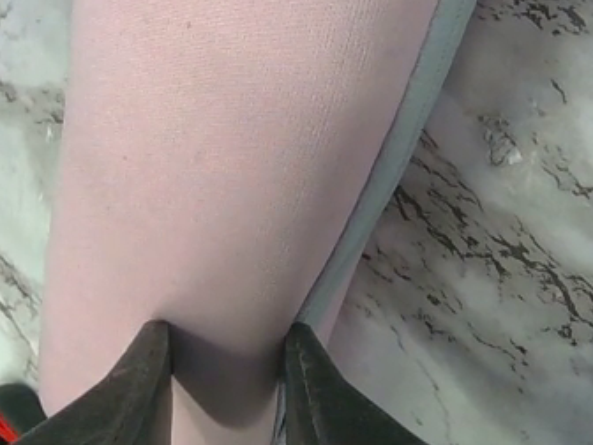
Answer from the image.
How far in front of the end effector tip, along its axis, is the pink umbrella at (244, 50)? 1.4 centimeters
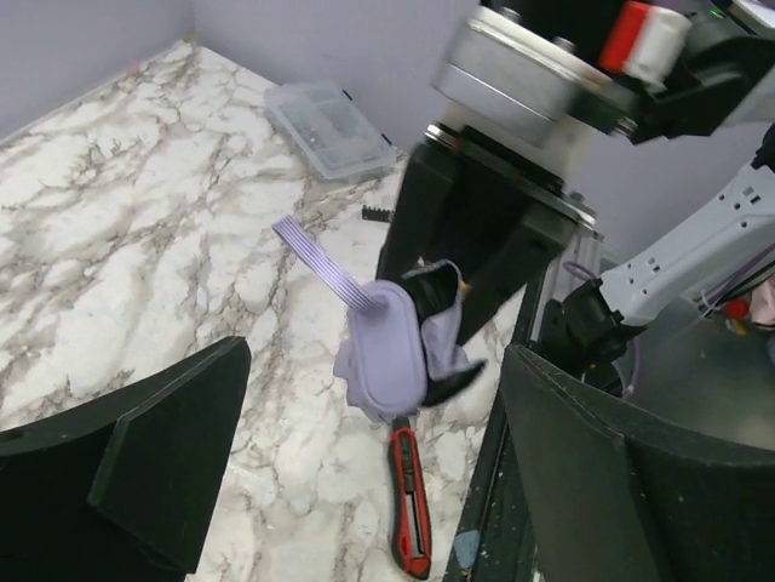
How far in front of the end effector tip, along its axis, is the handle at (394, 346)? 2.4 centimeters
